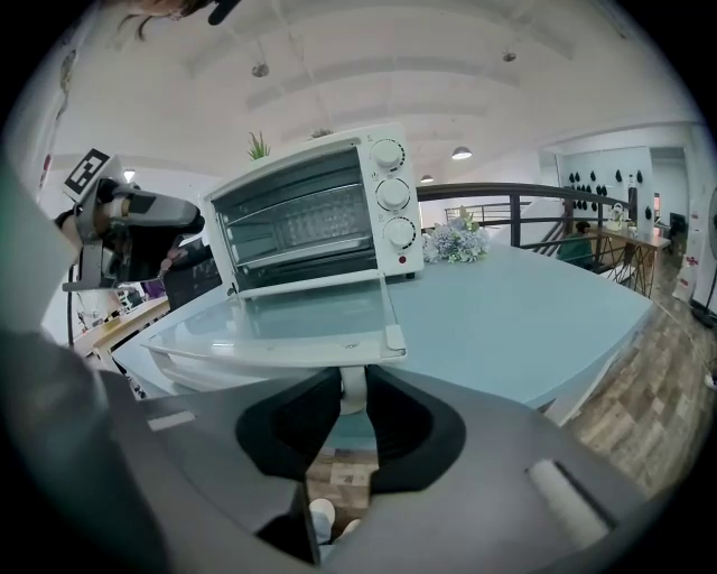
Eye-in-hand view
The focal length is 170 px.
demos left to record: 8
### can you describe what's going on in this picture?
a gripper with black fingers is at the open door of a small countertop appliance on a pale blue table. another gripper with a black and white square marker is off to the left, and some flowers sit on the table. behind it all is a bright room with a white ceiling, hanging lamps and a wood-look floor.

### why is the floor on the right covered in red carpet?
it isn't red carpet, it's a brown and grey wood-look floor.

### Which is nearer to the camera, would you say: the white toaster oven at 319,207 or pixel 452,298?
pixel 452,298

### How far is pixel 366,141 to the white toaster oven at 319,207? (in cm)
about 30.3 cm

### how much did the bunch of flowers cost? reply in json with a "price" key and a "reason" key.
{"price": null, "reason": "can't tell the cost from a photo"}

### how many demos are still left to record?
8 demos

